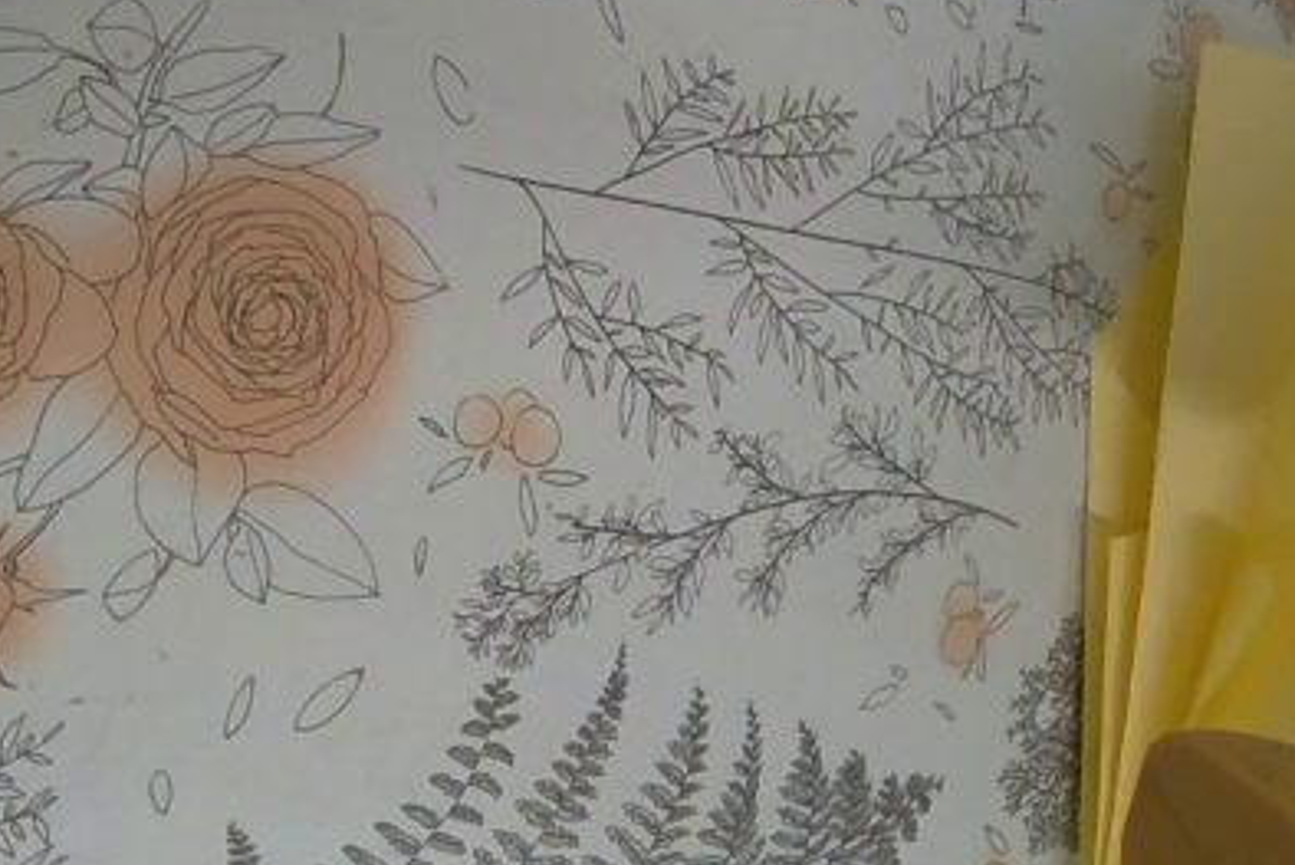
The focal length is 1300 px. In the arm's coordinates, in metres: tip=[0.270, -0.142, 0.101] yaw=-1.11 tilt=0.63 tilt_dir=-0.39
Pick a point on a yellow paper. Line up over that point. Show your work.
Yellow paper: pixel (1280, 422)
Spot straight below the gripper: (173, 556)
Offset right in the image ≈ 0.233 m
Offset up in the image ≈ 0.002 m
Image right, in the arm's axes = (cos(yaw), sin(yaw)) = (cos(-1.11), sin(-1.11)) = (0.445, -0.896)
Image up, in the arm's axes = (-sin(yaw), cos(yaw)) = (0.896, 0.445)
Move = offset right * image right + offset up * image up = 0.233 * (0.445, -0.896) + 0.002 * (0.896, 0.445) = (0.105, -0.208) m
Goal = tip + move = (0.270, -0.142) + (0.105, -0.208) = (0.375, -0.350) m
Length of the move = sqrt(0.105^2 + (-0.208)^2) = 0.233 m
Lined up before the move (within 0.02 m)? 0.233 >= 0.02, so no
